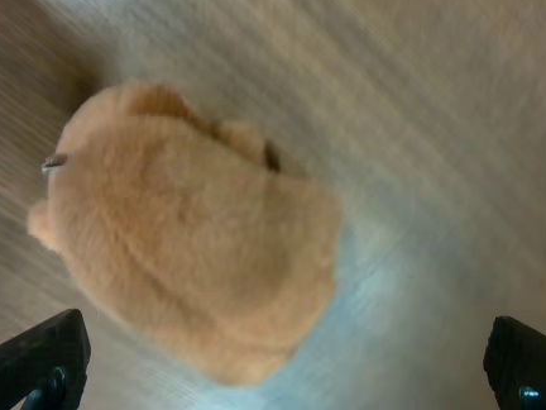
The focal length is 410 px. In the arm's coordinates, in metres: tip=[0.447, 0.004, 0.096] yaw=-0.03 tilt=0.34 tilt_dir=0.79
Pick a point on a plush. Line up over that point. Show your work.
Plush: pixel (190, 233)
Spot straight below the gripper: (273, 285)
Gap right in the image: about -0.023 m
Gap up in the image: about 0.018 m
Image right, in the arm's axes = (cos(yaw), sin(yaw)) = (cos(-0.03), sin(-0.03)) = (1.000, -0.030)
Image up, in the arm's axes = (-sin(yaw), cos(yaw)) = (0.030, 1.000)
Move = gap right * image right + gap up * image up = -0.023 * (1.000, -0.030) + 0.018 * (0.030, 1.000) = (-0.022, 0.019) m
Target = tip + move = (0.447, 0.004) + (-0.022, 0.019) = (0.425, 0.023) m
Distance to move = sqrt((-0.022)^2 + 0.019^2) = 0.029 m
Lined up already (within 0.02 m)? 0.029 >= 0.02, so no
